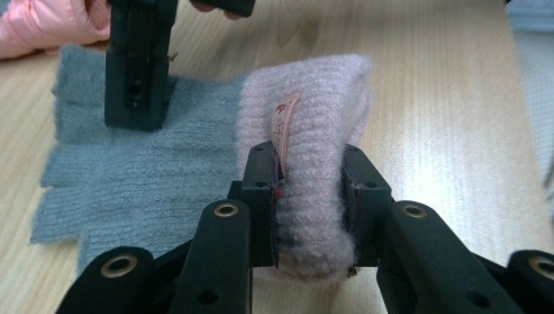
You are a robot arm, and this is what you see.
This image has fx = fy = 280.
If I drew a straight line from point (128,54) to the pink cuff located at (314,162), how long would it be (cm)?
The distance is about 9 centimeters.
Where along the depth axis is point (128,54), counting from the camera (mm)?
I'd say 114 millimeters.
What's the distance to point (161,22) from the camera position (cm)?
11 centimeters from the camera.
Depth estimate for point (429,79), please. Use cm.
Somewhere near 15 centimeters.
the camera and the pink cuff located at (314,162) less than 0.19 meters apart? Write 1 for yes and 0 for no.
1
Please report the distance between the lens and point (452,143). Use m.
0.13 meters, roughly.
